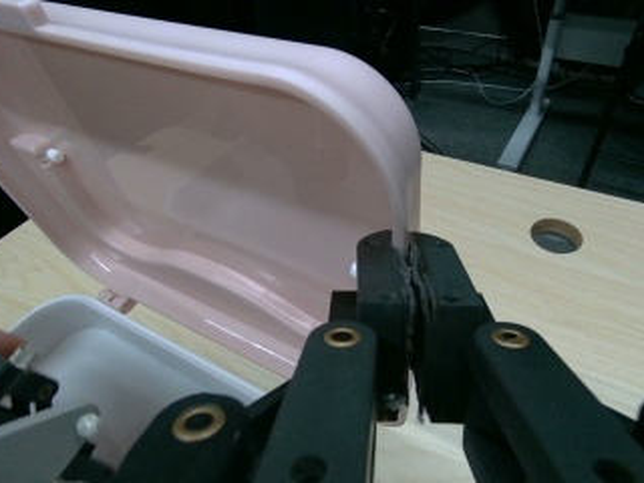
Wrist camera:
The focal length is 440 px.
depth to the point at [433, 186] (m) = 0.49
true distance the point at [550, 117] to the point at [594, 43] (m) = 0.33
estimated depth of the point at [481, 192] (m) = 0.47
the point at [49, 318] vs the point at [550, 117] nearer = point at [49, 318]
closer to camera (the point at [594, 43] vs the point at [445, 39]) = point at [594, 43]
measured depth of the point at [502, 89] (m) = 1.79
